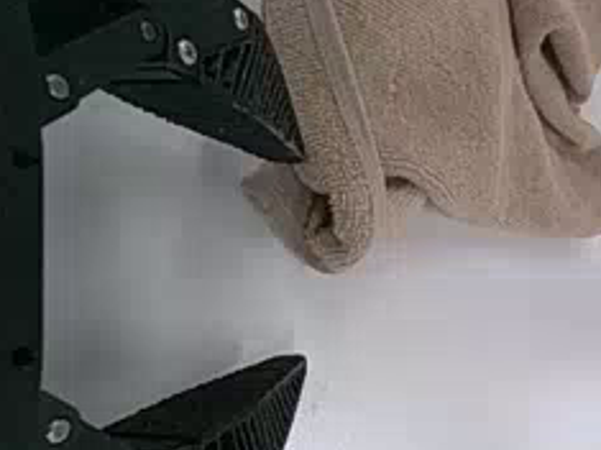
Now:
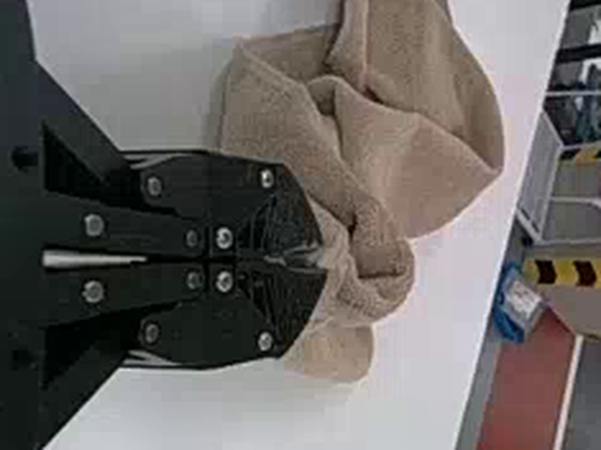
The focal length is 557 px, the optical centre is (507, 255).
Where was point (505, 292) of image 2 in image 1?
hidden
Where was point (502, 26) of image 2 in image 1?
out of view
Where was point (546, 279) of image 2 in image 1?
hidden
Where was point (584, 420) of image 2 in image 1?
out of view
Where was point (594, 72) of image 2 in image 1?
out of view
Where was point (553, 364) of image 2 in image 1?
out of view
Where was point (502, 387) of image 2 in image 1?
hidden
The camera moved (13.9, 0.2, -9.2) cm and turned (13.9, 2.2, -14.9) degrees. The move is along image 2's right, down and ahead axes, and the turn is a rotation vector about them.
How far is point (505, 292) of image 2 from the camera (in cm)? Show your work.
Match in image 1: hidden, so can't triangulate
Estimated depth ≈ 227.6 cm
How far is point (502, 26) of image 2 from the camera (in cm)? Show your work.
Match in image 1: out of view, so can't triangulate
Estimated depth ≈ 69.3 cm
